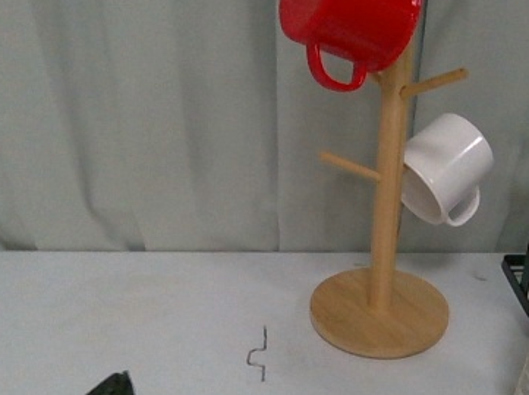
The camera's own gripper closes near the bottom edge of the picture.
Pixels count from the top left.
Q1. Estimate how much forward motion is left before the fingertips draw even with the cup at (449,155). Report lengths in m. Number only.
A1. 0.364

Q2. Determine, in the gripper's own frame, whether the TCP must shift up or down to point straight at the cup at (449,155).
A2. down

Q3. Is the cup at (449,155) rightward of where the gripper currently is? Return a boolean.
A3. true

